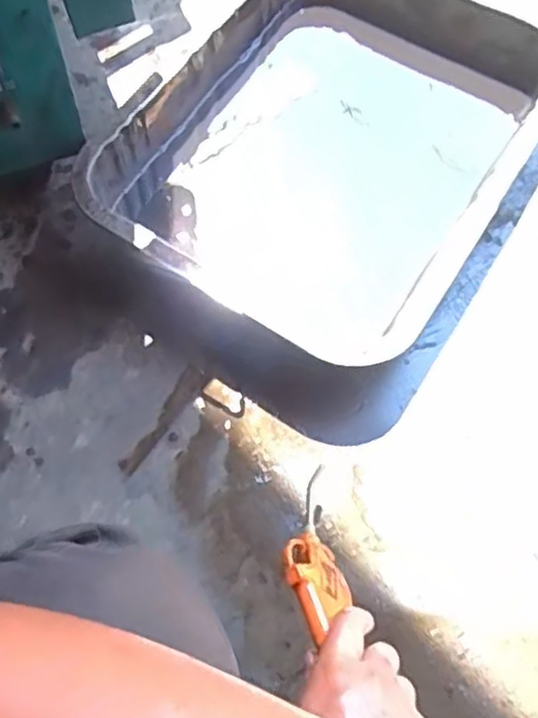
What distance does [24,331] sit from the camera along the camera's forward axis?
0.703 metres

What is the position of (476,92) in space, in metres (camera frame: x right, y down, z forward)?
(0.251, -0.325, 0.833)

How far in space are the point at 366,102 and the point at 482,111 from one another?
0.456ft

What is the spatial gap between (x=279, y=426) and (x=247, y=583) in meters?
0.149

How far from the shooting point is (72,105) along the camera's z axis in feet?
2.091

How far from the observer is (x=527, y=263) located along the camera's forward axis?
29.80 inches

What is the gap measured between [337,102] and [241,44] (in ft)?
0.448

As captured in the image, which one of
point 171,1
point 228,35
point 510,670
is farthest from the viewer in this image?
point 171,1

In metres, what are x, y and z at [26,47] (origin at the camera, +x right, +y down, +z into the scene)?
(-0.212, -0.273, 0.564)

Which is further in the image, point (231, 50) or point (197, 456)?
point (231, 50)

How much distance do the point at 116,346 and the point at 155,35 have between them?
44.7 centimetres

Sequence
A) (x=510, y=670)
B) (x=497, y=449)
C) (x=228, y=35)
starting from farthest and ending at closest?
(x=228, y=35) → (x=497, y=449) → (x=510, y=670)

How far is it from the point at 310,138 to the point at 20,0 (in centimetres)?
38.9

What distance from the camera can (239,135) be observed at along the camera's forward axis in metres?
0.788

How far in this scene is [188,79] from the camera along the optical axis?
0.780 metres

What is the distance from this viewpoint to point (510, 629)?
24.35 inches

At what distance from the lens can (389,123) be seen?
82.6 centimetres

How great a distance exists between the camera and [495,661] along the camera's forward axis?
0.607 meters

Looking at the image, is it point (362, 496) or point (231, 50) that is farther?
point (231, 50)

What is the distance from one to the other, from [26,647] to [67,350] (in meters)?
0.499

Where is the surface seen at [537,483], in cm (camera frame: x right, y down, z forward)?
(25.3, 11.6, 67.4)

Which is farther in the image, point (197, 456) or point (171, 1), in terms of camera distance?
point (171, 1)

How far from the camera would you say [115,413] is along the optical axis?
0.681 meters
